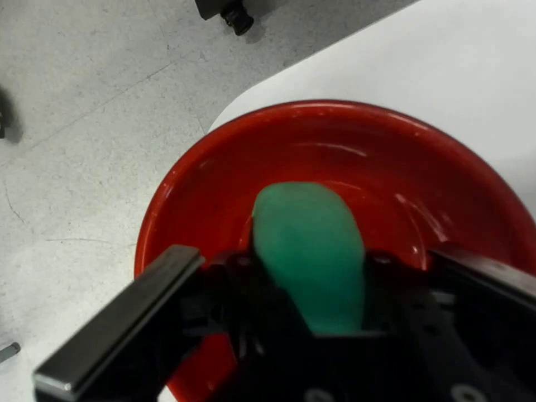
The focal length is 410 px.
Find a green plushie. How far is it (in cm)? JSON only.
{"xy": [308, 244], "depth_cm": 13.6}
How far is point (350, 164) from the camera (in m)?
0.19
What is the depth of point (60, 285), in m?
0.88
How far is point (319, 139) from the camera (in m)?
0.17
